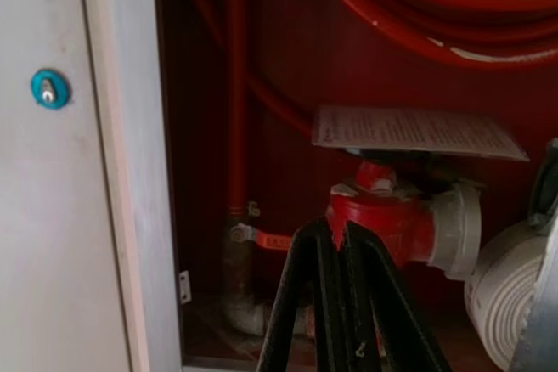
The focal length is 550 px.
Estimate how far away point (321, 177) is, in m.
0.647
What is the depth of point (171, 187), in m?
0.497
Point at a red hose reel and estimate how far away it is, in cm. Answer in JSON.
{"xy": [465, 4], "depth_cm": 45.7}
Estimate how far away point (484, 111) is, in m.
0.601
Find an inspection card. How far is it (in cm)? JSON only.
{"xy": [414, 131], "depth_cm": 52.4}
